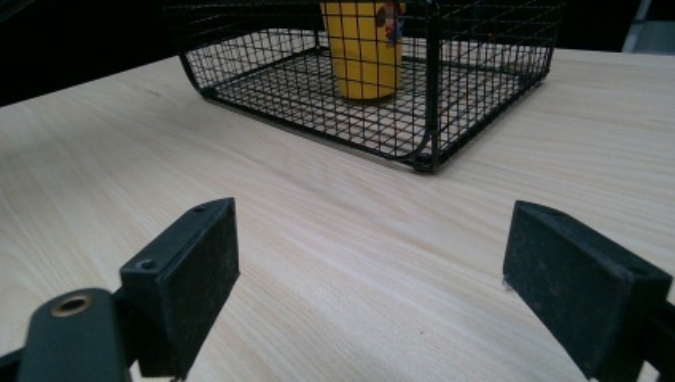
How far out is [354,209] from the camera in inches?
8.27

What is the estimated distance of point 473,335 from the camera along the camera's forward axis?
13.8cm

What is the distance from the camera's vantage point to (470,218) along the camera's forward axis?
0.191m

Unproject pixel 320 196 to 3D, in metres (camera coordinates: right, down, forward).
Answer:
(-0.010, 0.004, 0.225)

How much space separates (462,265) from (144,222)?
0.642 feet

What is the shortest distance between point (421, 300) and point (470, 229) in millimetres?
54

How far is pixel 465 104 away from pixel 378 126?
0.284 ft

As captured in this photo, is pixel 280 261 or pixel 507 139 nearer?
pixel 280 261

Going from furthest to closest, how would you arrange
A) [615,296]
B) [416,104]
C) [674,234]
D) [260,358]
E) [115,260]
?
[416,104] > [115,260] > [674,234] > [260,358] > [615,296]

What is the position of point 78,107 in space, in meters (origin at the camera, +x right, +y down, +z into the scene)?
(-0.334, -0.108, 0.444)

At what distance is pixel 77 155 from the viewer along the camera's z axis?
0.323 metres

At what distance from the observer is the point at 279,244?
19.3 cm

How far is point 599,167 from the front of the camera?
0.214 metres

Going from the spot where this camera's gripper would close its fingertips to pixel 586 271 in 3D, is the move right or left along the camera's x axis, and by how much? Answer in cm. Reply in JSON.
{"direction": "right", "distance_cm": 4.0}

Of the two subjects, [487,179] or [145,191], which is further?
[145,191]

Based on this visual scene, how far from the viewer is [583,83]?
0.321 meters

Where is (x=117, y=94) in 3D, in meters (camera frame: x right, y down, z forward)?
(-0.299, -0.131, 0.468)

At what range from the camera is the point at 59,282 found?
18.9 cm

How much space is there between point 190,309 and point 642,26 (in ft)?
6.836

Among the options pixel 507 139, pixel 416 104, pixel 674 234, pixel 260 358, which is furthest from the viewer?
pixel 416 104

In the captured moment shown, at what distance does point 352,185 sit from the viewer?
0.757 ft

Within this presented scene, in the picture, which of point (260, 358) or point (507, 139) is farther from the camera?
point (507, 139)

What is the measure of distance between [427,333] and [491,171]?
128 millimetres

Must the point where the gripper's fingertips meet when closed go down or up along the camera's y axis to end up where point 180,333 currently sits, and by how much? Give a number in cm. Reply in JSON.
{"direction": "down", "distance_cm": 2.1}

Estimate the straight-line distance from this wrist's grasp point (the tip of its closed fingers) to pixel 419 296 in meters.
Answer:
0.066

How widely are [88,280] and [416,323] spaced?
0.174 metres

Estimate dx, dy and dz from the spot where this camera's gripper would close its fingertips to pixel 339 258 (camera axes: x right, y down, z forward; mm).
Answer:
(-7, 29, 67)
